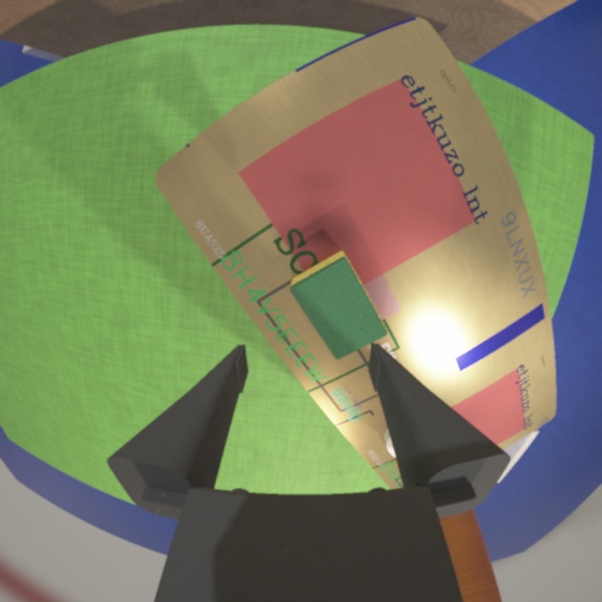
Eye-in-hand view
left or right of the jaws: the sponge
Reply in plain English.
Answer:
To reach the sponge, the hand has to go right.
Give the distance from the end effector fingertips to the point at (180, 60). Round it. Reply in plain English.
Answer:
From the fingertips, the distance to the point at (180, 60) comes to 29 centimetres.
How far must you still advance to be level with the sponge? Round it. Reply in plain English.
Answer:
The approach depth from the fingertips to the sponge is about 11 centimetres.
How far away is the point at (223, 349) from the hand's fingertips? Round it. Reply in plain English.
Answer:
Measured from the fingertips, the point at (223, 349) is 19 centimetres away.
How much reach is still needed along the approach axis to get level with the point at (42, 311)? Round it. Reply in plain English.
Answer:
To be level with the point at (42, 311), the gripper must still advance 16 centimetres.
Where does the point at (42, 311) sit, left or right, with respect to the gripper? Reply in plain English.
Answer:
Relative to my fingers, the point at (42, 311) is on my left.
